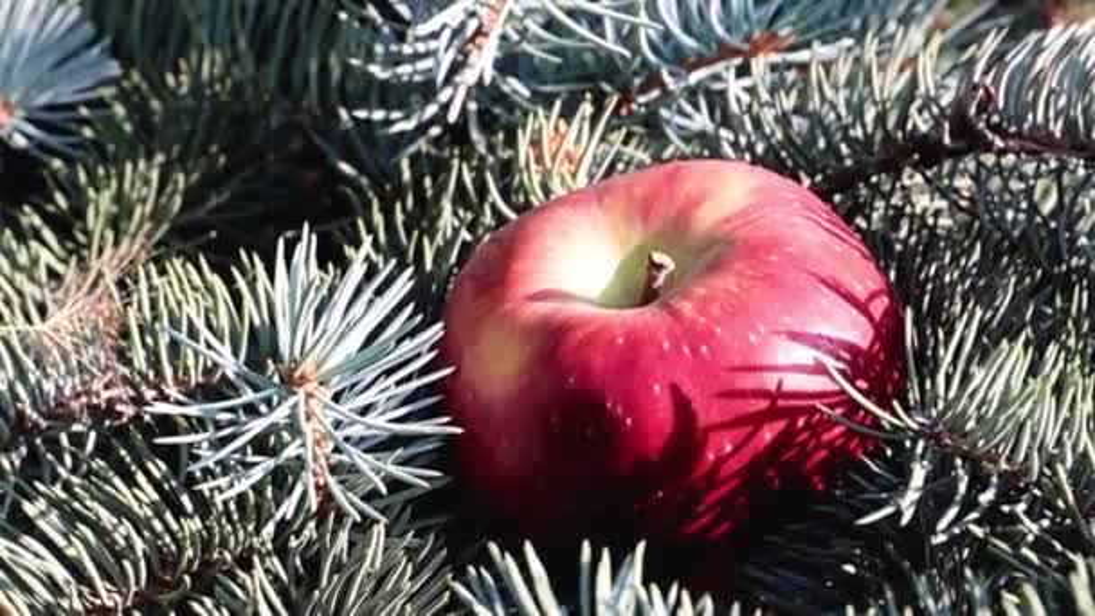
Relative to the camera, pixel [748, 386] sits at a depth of 46.2 centimeters.
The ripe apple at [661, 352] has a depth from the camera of 46.3 centimeters.
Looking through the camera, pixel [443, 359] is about 48.8 centimeters away.
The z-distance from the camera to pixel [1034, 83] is 49.8 centimeters.
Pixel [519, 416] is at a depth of 46.9 centimeters.
